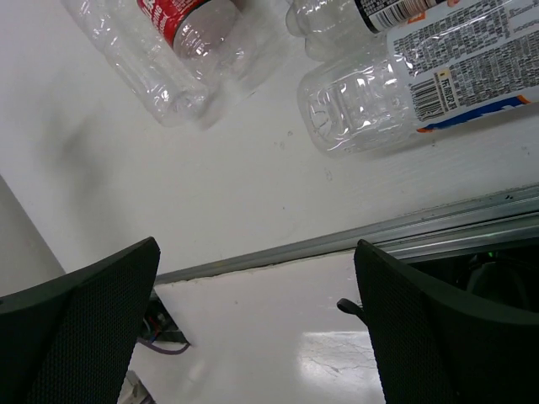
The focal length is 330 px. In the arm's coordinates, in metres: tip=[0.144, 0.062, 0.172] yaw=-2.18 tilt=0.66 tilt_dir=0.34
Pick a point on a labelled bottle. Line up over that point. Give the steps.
Labelled bottle: pixel (335, 27)
Spot straight below the gripper: (369, 145)
Gap right in the image ≈ -0.019 m
Gap up in the image ≈ 0.084 m
Image right, in the arm's axes = (cos(yaw), sin(yaw)) = (cos(-2.18), sin(-2.18)) = (-0.572, -0.820)
Image up, in the arm's axes = (-sin(yaw), cos(yaw)) = (0.820, -0.572)
Move = gap right * image right + gap up * image up = -0.019 * (-0.572, -0.820) + 0.084 * (0.820, -0.572) = (0.080, -0.032) m
Target = tip + move = (0.144, 0.062) + (0.080, -0.032) = (0.224, 0.030) m
Length of the move = sqrt(0.080^2 + (-0.032)^2) = 0.086 m
Lined up before moving (within 0.02 m)? 0.086 >= 0.02, so no
